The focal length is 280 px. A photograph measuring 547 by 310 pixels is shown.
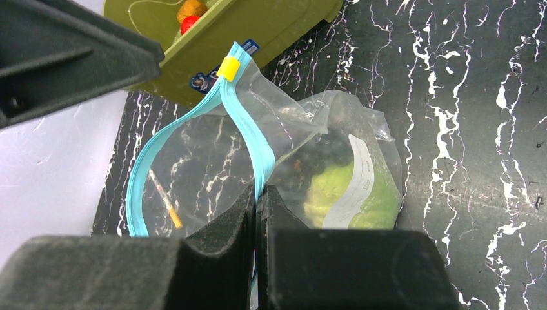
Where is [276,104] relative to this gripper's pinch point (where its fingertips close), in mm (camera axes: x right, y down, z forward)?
(10, -55, 50)

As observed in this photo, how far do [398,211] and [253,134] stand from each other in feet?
0.782

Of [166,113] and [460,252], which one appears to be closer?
[460,252]

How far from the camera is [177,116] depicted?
0.585 m

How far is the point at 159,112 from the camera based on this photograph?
24.47 inches

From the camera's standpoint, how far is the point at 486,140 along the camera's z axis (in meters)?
0.300

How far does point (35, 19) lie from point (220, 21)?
25.0 cm

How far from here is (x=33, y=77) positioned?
0.144 m

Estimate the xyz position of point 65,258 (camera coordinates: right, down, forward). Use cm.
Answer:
(-2.4, 1.2, 3.2)

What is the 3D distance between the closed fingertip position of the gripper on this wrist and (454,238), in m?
0.259

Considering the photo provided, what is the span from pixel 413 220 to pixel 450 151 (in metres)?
0.089

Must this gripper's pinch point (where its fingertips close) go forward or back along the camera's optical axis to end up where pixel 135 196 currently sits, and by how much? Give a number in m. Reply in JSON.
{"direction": "forward", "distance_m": 0.082}

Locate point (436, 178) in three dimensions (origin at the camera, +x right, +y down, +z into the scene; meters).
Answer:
(0.186, 0.024, 0.317)

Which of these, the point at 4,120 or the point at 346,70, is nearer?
the point at 4,120

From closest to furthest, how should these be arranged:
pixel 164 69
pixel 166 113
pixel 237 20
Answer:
1. pixel 237 20
2. pixel 164 69
3. pixel 166 113

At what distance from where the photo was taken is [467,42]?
331 millimetres

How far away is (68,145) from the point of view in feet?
2.092

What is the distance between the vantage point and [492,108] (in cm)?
30.4

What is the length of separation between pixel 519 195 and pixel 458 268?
9.6 centimetres

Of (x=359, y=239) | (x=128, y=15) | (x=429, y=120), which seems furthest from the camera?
(x=128, y=15)

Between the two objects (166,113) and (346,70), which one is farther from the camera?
(166,113)

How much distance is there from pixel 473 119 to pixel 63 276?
37.8 cm

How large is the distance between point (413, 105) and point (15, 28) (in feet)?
1.207

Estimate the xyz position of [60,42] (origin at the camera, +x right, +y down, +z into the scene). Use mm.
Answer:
(-110, -60, 143)

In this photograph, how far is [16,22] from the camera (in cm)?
13.4

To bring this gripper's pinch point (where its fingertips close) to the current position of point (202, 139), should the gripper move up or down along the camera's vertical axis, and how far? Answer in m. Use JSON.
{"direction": "up", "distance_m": 0.032}

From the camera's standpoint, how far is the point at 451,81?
331 millimetres
